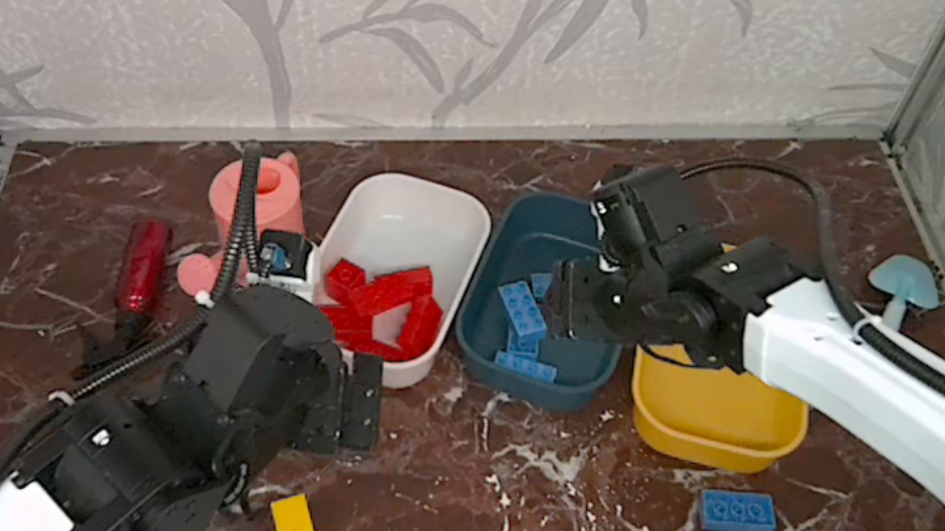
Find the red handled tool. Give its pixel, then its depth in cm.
(143, 261), 106.3 cm
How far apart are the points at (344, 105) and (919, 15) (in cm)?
70.1
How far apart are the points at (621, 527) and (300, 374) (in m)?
0.494
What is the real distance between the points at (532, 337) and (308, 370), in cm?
49.3
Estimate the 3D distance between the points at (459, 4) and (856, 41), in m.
0.490
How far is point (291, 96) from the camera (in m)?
1.228
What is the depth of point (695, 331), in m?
0.619
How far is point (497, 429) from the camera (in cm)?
97.3
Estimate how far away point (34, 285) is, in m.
1.090
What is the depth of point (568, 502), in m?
0.925
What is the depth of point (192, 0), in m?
1.115
